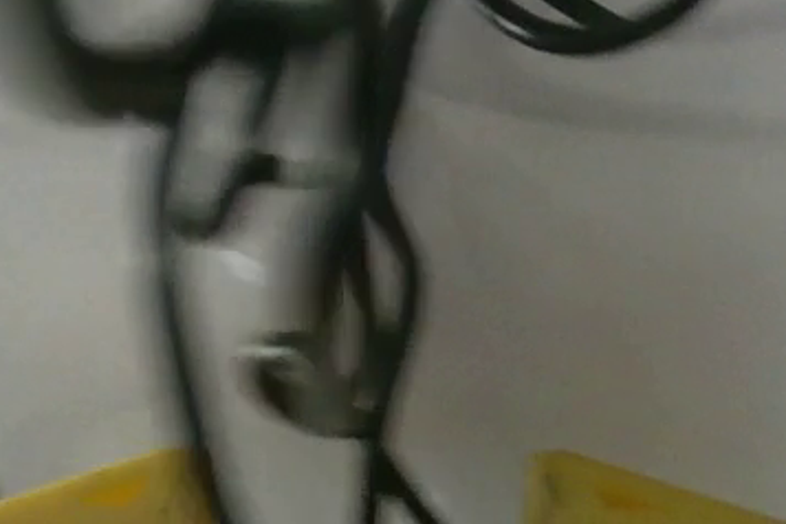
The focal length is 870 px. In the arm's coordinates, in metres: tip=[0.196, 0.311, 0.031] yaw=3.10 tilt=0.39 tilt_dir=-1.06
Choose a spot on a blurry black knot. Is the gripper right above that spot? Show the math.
Blurry black knot: pixel (282, 5)
Where the gripper would land: (396, 427)
Gap right in the picture ~ -0.011 m
Gap up in the picture ~ 0.053 m
Picture right, in the arm's axes = (cos(yaw), sin(yaw)) = (cos(3.10), sin(3.10)) = (-0.999, 0.042)
Picture up, in the arm's axes = (-sin(yaw), cos(yaw)) = (-0.042, -0.999)
Move = gap right * picture right + gap up * picture up = -0.011 * (-0.999, 0.042) + 0.053 * (-0.042, -0.999) = (0.009, -0.053) m
Target = tip + move = (0.196, 0.311) + (0.009, -0.053) = (0.205, 0.258) m
Length of the move = sqrt(0.009**2 + (-0.053)**2) = 0.054 m
Lined up (within 0.02 m)? 0.054 >= 0.02, so no
